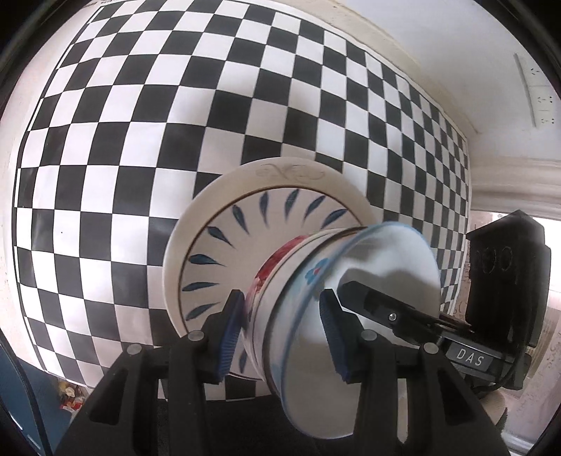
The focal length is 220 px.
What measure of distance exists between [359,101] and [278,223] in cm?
20.1

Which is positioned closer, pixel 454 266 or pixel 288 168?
pixel 288 168

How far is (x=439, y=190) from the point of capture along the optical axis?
1.037ft

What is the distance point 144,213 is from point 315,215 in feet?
0.48

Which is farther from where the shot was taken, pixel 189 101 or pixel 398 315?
pixel 189 101

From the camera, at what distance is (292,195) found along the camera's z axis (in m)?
0.16

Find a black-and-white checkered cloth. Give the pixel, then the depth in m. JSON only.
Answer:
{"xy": [140, 140], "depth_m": 0.142}

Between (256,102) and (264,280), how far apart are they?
0.17 metres

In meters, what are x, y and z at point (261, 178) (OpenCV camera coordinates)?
(-0.014, -0.041, 0.145)

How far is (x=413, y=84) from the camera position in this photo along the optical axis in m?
0.27

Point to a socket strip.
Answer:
[536, 95]

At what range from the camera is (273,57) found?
0.17 metres

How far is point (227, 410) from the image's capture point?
0.654 feet

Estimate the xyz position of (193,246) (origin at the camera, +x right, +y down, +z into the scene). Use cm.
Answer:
(-6.1, 0.6, 13.8)

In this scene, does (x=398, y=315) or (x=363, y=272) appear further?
(x=363, y=272)

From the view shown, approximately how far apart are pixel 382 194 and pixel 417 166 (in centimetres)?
11.0

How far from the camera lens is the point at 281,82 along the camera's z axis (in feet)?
0.60

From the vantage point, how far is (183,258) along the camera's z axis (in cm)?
13.6

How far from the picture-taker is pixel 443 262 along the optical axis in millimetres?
352
